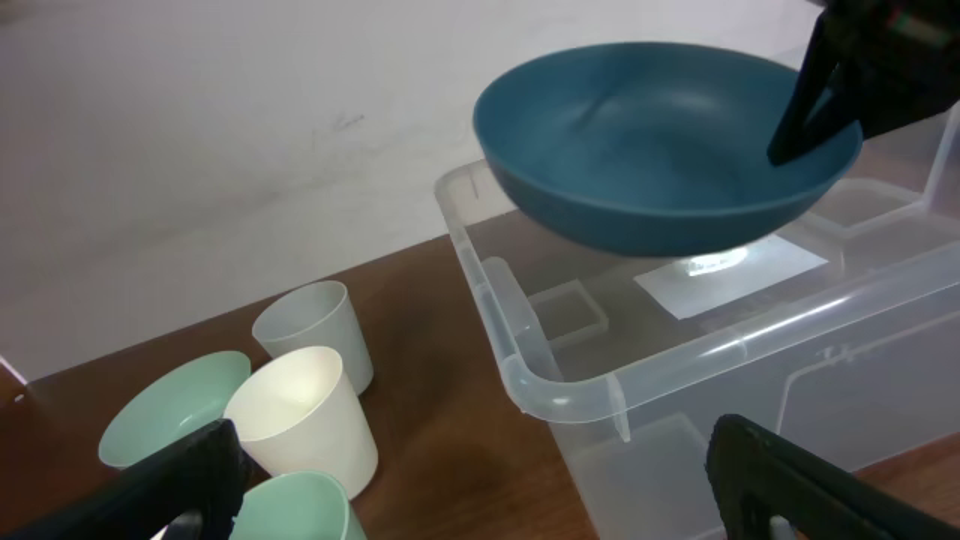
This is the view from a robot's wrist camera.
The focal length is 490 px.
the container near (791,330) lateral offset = Right by 9.4 cm
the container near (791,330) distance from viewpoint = 14.6 cm
